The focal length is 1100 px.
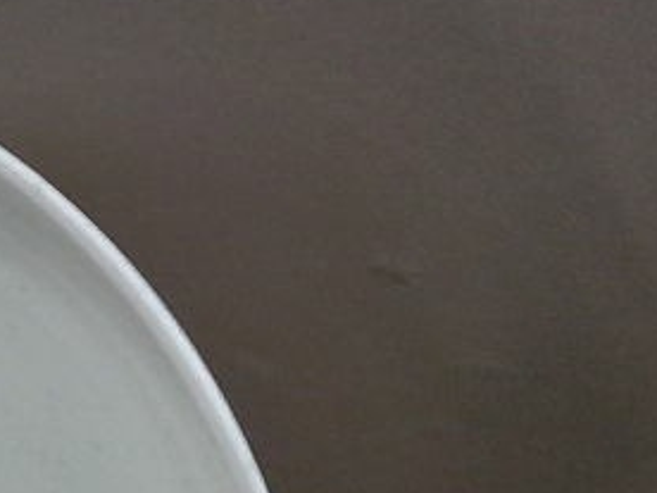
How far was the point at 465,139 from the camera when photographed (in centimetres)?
18.4

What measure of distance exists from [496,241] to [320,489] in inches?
2.12

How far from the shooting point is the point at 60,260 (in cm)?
18.8

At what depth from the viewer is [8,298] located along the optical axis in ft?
0.63

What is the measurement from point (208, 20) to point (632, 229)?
3.11 inches

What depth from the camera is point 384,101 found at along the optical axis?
0.611 ft

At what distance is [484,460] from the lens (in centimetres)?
19.1

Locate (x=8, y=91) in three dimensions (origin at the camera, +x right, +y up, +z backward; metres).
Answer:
(-0.060, 0.029, -0.202)

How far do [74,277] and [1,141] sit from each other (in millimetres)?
35

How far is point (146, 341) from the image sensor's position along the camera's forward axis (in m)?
0.19

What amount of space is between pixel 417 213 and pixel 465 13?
1.34 inches

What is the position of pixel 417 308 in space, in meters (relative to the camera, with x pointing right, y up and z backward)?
(0.015, -0.010, -0.190)

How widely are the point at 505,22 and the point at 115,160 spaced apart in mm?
73

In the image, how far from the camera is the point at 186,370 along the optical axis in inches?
7.29

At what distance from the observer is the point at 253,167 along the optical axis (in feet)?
0.63

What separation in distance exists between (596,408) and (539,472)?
0.047ft

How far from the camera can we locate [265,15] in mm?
189

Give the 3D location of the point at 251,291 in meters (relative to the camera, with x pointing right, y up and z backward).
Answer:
(-0.014, -0.008, -0.196)
